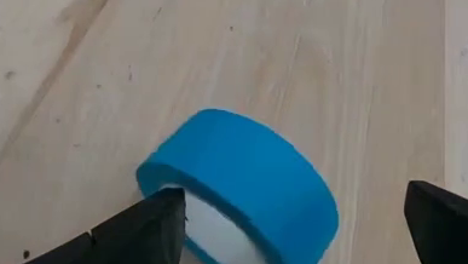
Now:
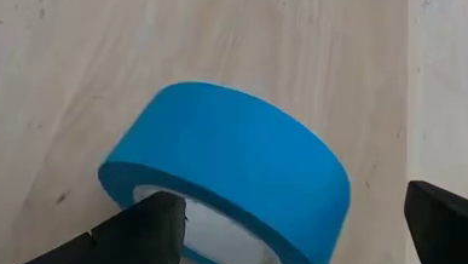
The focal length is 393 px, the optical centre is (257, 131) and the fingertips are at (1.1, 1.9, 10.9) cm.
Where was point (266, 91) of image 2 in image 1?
[312, 140]
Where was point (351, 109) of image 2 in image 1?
[391, 155]
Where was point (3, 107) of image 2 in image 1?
[101, 154]
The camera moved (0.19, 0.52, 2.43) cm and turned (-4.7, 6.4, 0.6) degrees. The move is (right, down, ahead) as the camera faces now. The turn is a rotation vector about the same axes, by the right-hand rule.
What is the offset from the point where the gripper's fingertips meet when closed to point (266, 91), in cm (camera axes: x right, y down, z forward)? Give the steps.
Match in image 1: (312, 140)
Lens distortion: small
With the camera's turn undone = (312, 140) rotated by (4.7, -6.4, -0.6) degrees = (268, 107)
Shift in y = 107 - 91 = 16 px
Pixels from centre = 107 - 131 = -24 px
Depth = (focal length * move down - pixels from centre * move ahead) / shift = (393 * 0.52 - (-24) * 2.43) / 16 = (204.36 - (-58.32)) / 16 = 262.68 / 16 = 16.4 cm
Right of the camera = (x - centre x) * depth / focal length = (266 - 257) * 16.4 / 393 = 0.4 cm
Down from the camera = (y - centre y) * depth / focal length = (91 - 131) * 16.4 / 393 = -1.7 cm
From the fingertips = (right, down, depth) - fingertips = (0.4, -1.7, 16.4) - (1.1, 1.9, 10.9) = (-0.7, -3.6, 5.5) cm
Between the fingers? no
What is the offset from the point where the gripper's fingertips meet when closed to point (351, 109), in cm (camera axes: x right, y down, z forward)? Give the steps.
Match in image 1: (391, 155)
Lens distortion: small
With the camera's turn undone = (391, 155) rotated by (4.7, -6.4, -0.6) degrees = (343, 121)
Shift in y = 121 - 109 = 12 px
Pixels from centre = 121 - 131 = -10 px
Depth = (focal length * move down - pixels from centre * move ahead) / shift = (393 * 0.52 - (-10) * 2.43) / 12 = (204.36 - (-24.3)) / 12 = 228.66 / 12 = 19.1 cm
Right of the camera = (x - centre x) * depth / focal length = (351 - 257) * 19.1 / 393 = 4.6 cm
Down from the camera = (y - centre y) * depth / focal length = (109 - 131) * 19.1 / 393 = -1.1 cm
From the fingertips = (right, down, depth) - fingertips = (4.6, -1.1, 19.1) - (1.1, 1.9, 10.9) = (3.5, -3.0, 8.2) cm
Between the fingers? no
